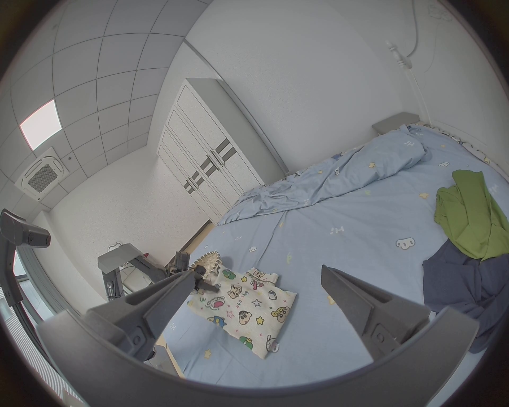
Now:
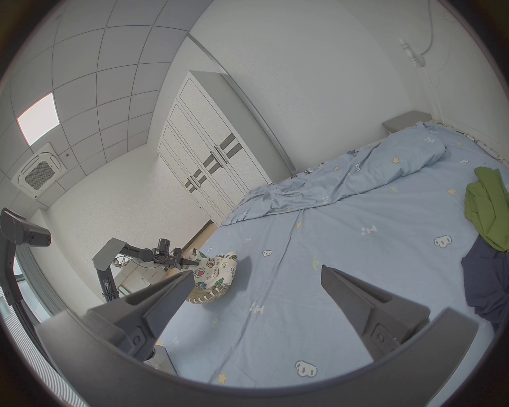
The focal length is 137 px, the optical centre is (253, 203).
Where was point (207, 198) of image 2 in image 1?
[205, 199]
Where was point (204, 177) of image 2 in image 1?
[202, 179]
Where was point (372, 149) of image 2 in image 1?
[353, 153]
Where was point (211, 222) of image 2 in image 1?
[209, 221]
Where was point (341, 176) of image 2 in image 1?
[321, 180]
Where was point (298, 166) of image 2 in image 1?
[291, 168]
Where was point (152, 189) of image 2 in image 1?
[153, 190]
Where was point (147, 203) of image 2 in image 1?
[147, 204]
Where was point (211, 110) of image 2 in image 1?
[207, 116]
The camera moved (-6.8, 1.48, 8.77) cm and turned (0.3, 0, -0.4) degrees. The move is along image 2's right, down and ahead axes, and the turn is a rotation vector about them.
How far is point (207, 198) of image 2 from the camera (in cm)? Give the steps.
Same point in image 1: (205, 199)
Lens distortion: small
Corrected for the turn = (205, 199) rotated by (-0.3, 0, 0.4) degrees = (205, 199)
Parallax in x = 205 − 207 = -2 px, too small to triangulate
Depth ≈ 216.0 cm
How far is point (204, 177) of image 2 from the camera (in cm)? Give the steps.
Same point in image 1: (202, 179)
Lens distortion: small
Corrected for the turn = (202, 179) rotated by (-0.3, 0, 0.4) degrees = (202, 179)
Parallax in x = 202 − 204 = -2 px, too small to triangulate
Depth ≈ 187.1 cm
